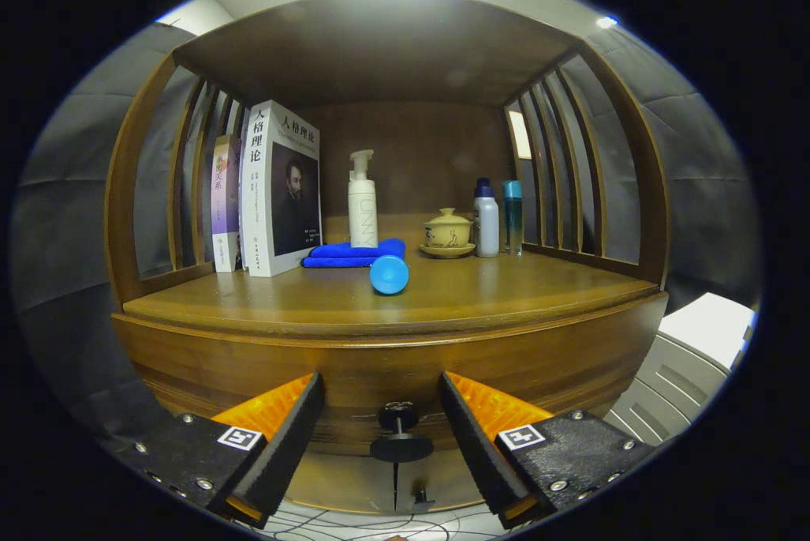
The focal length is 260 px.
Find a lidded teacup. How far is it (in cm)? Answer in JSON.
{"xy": [448, 231], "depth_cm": 35.7}
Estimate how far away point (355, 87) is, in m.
0.358
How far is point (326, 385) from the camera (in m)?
0.141
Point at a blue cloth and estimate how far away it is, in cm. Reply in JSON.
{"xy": [352, 253], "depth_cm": 34.4}
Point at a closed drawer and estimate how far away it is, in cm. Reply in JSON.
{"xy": [389, 367], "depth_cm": 13.9}
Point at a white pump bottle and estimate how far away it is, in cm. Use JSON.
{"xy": [361, 201], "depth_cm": 37.0}
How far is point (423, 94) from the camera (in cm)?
39.0
